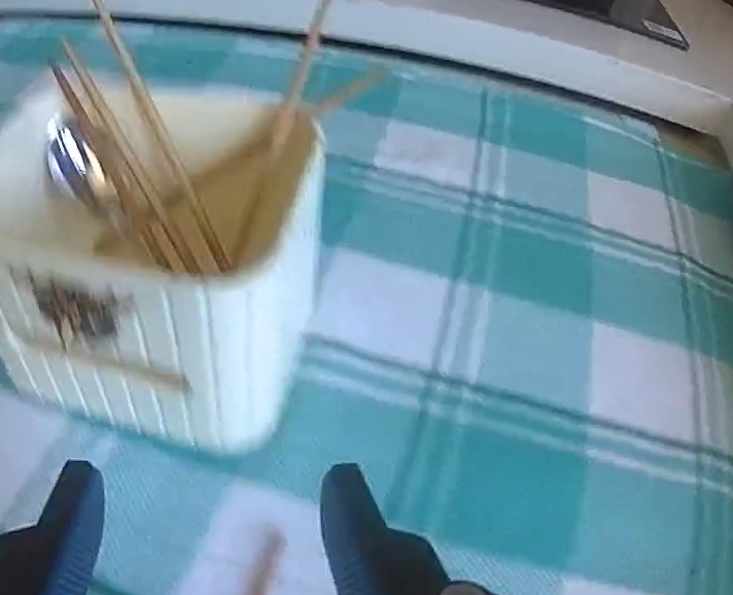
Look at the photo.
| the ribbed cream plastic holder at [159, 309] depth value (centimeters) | 22.7 |
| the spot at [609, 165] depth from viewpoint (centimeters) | 52.6 |
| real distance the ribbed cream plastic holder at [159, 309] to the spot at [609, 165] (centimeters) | 43.9 |
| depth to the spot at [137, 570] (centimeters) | 25.8 |
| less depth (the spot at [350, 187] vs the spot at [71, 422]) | spot at [71, 422] |
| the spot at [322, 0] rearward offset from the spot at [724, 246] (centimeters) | 10.2 |
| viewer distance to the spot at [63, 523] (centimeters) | 8.9 |
